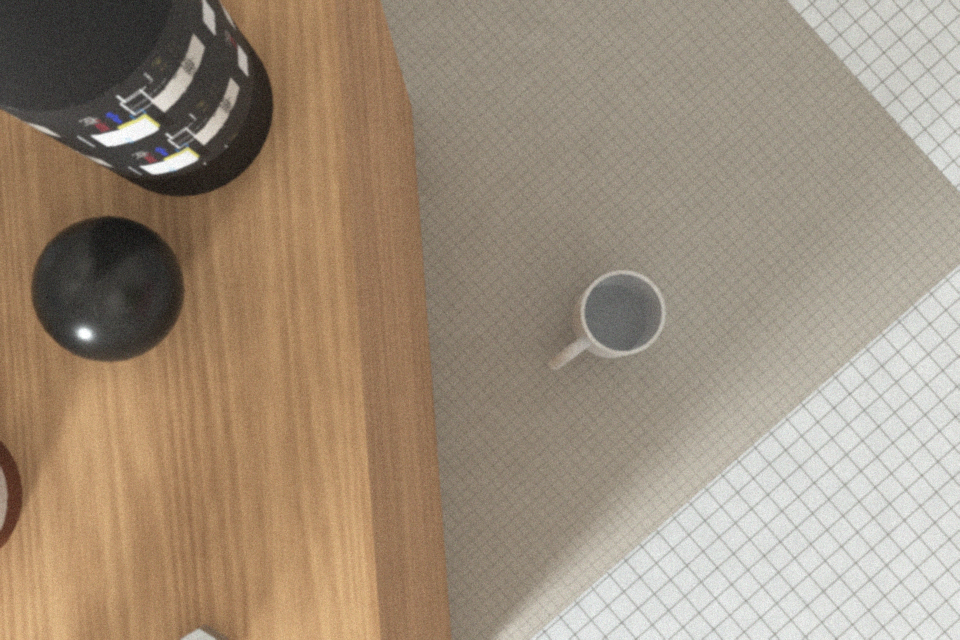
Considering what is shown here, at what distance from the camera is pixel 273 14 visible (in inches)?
19.05

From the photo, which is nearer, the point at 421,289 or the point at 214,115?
the point at 214,115

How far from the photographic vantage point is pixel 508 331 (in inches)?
40.26

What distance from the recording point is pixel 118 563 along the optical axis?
1.547 feet

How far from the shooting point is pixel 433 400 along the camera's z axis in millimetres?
1016

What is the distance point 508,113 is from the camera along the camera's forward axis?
1034 mm

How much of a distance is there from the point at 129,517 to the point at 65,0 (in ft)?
0.821

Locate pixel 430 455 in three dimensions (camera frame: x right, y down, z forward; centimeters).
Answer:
(-3.9, 10.6, 90.8)

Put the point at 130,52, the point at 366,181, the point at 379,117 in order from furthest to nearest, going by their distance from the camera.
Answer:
the point at 379,117 > the point at 366,181 > the point at 130,52

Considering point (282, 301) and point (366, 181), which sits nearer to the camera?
point (282, 301)

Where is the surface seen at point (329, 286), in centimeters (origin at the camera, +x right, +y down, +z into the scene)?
(-6.2, -1.4, 47.7)

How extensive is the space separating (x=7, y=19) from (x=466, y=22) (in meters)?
0.791

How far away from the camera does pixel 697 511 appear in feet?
6.134

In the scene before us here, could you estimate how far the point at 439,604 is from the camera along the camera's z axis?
34.44 inches

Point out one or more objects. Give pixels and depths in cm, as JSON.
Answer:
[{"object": "ball", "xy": [107, 289], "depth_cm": 42.2}]

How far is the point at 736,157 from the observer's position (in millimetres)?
1029

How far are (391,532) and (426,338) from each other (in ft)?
1.448

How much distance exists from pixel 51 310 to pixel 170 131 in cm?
8.9
